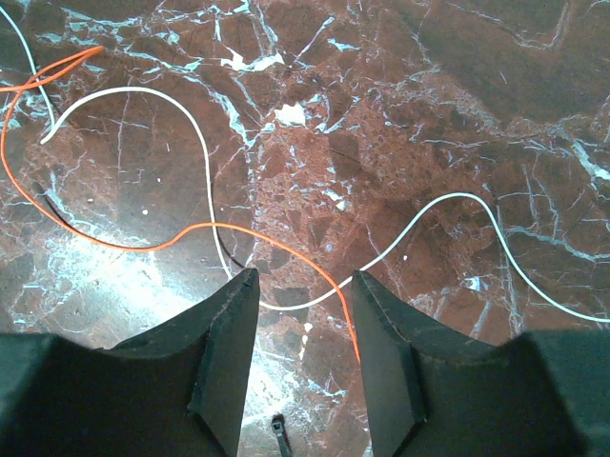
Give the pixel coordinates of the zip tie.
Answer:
(278, 436)

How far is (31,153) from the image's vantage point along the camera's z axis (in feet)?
0.859

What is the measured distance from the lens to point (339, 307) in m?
0.100

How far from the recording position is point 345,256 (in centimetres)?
26.0

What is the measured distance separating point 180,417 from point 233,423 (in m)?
0.044

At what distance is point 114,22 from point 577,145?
325mm

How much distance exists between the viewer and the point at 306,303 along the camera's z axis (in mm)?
264

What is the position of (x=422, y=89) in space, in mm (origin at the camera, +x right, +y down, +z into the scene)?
(77, -96, 249)

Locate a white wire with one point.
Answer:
(207, 166)

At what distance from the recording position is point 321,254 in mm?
260

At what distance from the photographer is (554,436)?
0.028 m

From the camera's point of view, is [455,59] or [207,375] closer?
[207,375]

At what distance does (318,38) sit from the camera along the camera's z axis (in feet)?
0.817

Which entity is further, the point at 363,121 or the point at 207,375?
the point at 363,121

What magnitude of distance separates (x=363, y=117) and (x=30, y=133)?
9.20 inches

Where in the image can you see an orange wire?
(114, 246)

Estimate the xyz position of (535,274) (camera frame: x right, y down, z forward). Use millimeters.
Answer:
(158, 30, 257)

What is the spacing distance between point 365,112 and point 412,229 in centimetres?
8.6

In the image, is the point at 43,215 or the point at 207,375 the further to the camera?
the point at 43,215

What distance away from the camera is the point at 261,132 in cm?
25.5
